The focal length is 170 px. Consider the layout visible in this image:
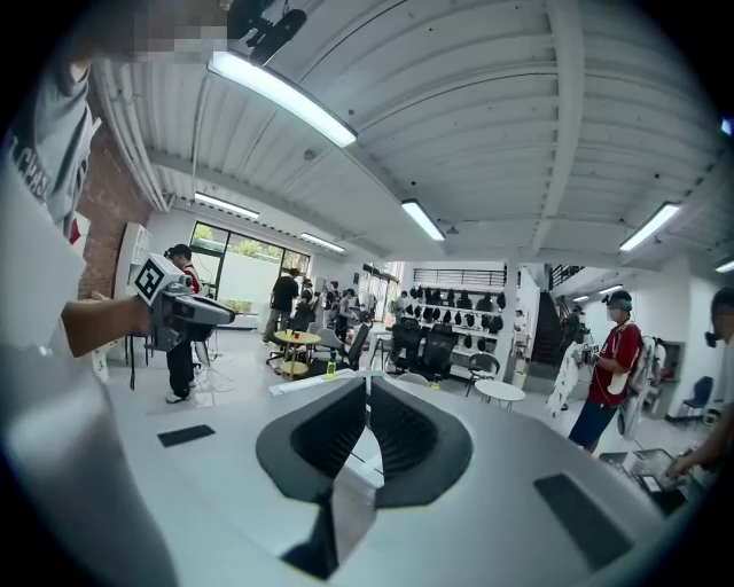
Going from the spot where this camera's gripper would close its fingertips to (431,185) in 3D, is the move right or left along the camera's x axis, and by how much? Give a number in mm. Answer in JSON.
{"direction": "right", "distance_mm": 823}

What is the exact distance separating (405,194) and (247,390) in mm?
3328

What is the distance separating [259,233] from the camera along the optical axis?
406.4cm

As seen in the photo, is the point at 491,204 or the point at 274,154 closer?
the point at 274,154

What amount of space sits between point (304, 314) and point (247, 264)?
264.9cm

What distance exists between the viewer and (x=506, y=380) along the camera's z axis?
2805 millimetres

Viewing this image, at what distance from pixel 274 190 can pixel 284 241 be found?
222.0 centimetres

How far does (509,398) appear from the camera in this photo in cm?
107.8

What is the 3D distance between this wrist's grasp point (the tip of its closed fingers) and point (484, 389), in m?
1.81

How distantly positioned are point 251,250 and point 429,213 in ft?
14.74

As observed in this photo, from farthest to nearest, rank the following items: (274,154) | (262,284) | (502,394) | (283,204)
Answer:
(262,284), (283,204), (274,154), (502,394)

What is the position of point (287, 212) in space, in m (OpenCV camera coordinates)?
(-1.476, -1.469, 2.829)

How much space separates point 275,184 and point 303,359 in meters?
2.75

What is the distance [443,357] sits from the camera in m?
2.52

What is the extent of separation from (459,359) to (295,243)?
5058 mm

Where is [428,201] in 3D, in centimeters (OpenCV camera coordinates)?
(88.2, -135.5, 230.4)

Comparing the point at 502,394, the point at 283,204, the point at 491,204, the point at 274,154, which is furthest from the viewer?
the point at 283,204

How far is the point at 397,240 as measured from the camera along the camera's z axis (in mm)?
4015

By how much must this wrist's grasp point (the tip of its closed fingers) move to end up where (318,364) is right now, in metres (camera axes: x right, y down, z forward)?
(-0.547, 0.732, 1.694)

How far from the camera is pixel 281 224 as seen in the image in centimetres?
389.0

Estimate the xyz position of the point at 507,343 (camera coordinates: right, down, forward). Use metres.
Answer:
(2.749, 0.994, 2.820)

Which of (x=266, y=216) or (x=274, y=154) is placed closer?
(x=274, y=154)

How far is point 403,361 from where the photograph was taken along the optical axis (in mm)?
2651

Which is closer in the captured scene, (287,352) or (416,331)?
(287,352)

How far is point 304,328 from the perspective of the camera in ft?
9.89

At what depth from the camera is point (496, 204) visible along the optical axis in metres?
1.95

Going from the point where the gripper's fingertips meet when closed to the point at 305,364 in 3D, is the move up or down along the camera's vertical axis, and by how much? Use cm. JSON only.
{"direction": "down", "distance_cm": 97.0}
